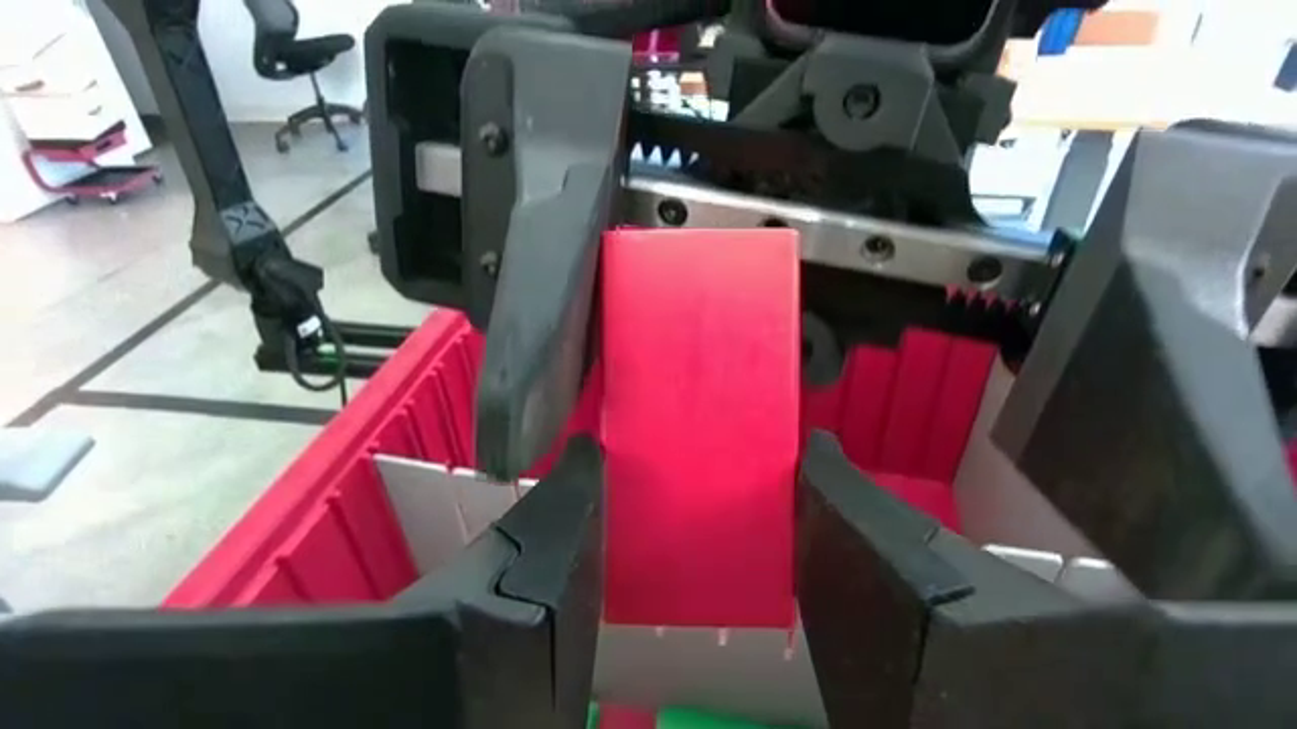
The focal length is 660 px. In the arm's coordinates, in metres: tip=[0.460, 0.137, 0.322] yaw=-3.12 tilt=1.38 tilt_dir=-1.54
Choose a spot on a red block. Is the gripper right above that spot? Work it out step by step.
Red block: at (700, 446)
Where the gripper would land: (708, 476)
Error right in the picture: about -0.001 m
Error up in the picture: about 0.000 m
Picture right, in the arm's axes = (cos(yaw), sin(yaw)) = (cos(-3.12), sin(-3.12)) = (-1.000, -0.022)
Picture up, in the arm's axes = (-sin(yaw), cos(yaw)) = (0.022, -1.000)
Move = error right * picture right + error up * picture up = -0.001 * (-1.000, -0.022) + 0.000 * (0.022, -1.000) = (0.001, 0.000) m
Goal = tip + move = (0.460, 0.137) + (0.001, 0.000) = (0.461, 0.137) m
Length of the move = sqrt(0.001^2 + 0.000^2) = 0.001 m
Lined up (within 0.02 m)? 0.001 < 0.02, so yes
